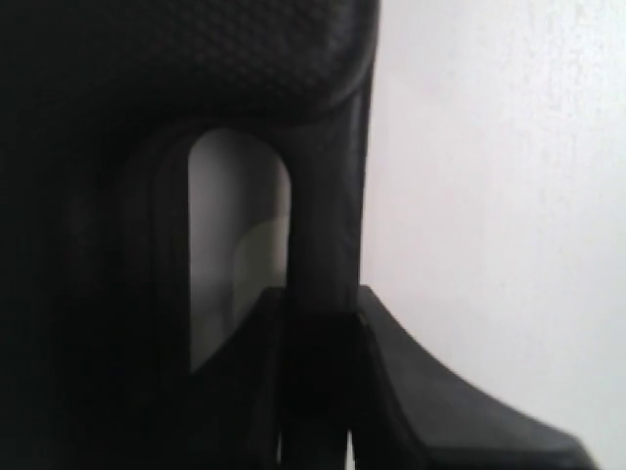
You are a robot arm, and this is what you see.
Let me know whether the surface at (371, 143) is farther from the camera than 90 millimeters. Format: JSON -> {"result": true}
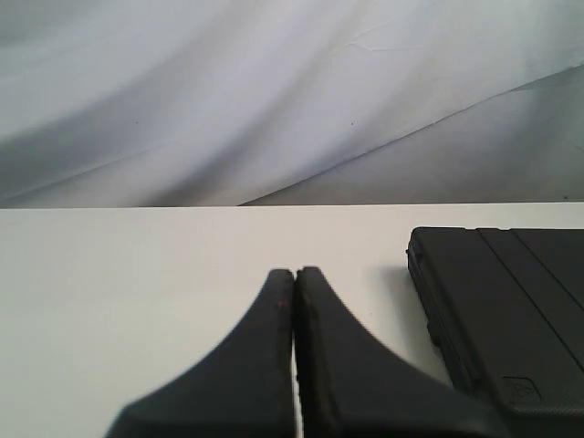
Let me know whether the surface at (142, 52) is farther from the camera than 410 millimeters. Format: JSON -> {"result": true}
